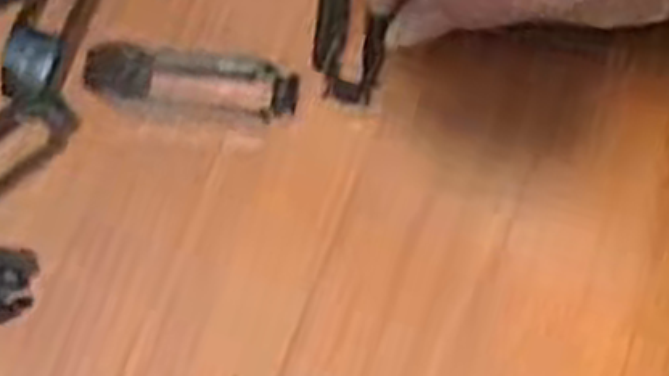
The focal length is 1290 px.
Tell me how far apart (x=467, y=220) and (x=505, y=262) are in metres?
0.015

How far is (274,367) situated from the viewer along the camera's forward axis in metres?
0.325

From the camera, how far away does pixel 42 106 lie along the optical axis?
34.9cm

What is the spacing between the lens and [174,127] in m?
0.348

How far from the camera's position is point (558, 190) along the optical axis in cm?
33.6

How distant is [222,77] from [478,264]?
0.086 meters

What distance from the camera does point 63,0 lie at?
35.6cm

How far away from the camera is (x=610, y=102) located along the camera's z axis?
338 mm

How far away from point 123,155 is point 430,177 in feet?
0.272

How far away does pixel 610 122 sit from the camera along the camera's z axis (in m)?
0.338

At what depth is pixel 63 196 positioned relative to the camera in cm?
34.1

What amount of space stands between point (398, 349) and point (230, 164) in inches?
2.63

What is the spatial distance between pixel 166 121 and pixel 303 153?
0.126 feet

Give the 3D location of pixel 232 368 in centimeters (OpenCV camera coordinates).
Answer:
(-2.6, 4.6, 32.4)

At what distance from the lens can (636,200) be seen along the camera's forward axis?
0.334 metres

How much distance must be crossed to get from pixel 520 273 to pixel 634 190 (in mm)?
36

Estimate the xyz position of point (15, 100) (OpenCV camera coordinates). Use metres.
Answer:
(-0.088, -0.024, 0.348)

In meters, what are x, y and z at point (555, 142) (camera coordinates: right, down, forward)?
(0.057, -0.012, 0.339)
